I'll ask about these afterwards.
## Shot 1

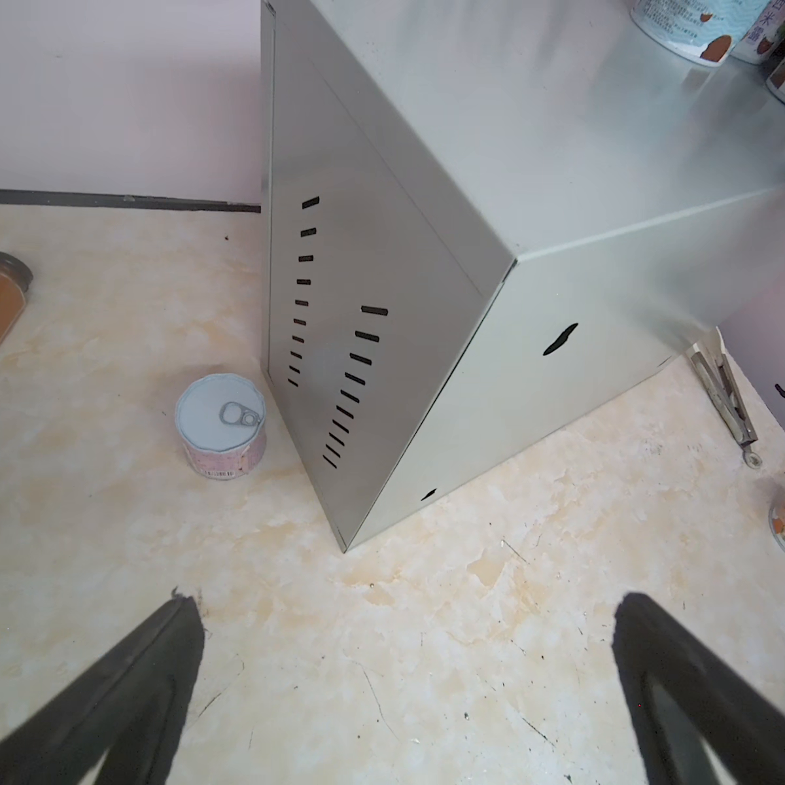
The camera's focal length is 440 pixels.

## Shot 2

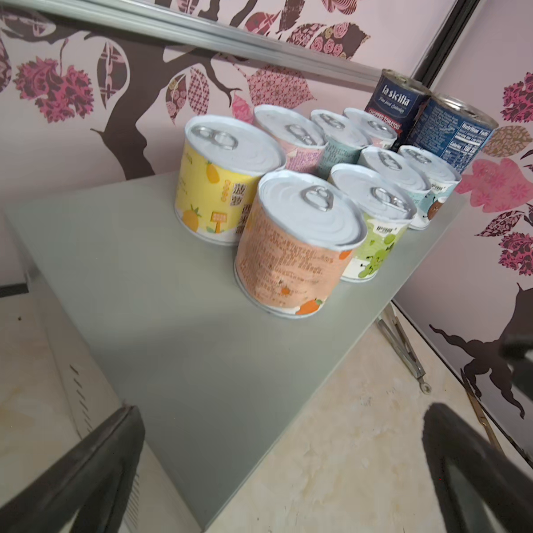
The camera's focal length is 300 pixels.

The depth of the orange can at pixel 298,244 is 16.5 cm.
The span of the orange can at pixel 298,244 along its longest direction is 9.4 cm.
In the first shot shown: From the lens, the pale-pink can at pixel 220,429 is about 38.0 cm away.
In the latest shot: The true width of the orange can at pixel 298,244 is 6.6 cm.
